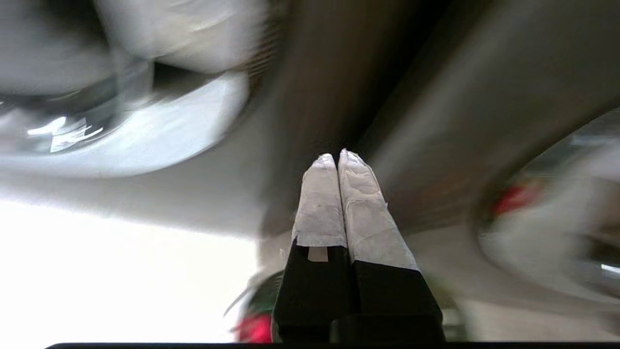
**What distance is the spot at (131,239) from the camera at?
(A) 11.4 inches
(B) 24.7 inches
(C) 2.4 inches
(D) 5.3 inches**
(B) 24.7 inches

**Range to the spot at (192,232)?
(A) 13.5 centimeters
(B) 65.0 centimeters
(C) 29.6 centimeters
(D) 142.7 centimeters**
(B) 65.0 centimeters

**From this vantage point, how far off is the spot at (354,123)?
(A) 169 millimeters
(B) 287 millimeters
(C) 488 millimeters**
(B) 287 millimeters

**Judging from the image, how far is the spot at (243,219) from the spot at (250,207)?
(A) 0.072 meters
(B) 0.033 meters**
(A) 0.072 meters

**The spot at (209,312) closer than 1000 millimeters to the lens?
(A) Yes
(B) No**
(A) Yes

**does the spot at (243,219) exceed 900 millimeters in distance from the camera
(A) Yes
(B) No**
(B) No

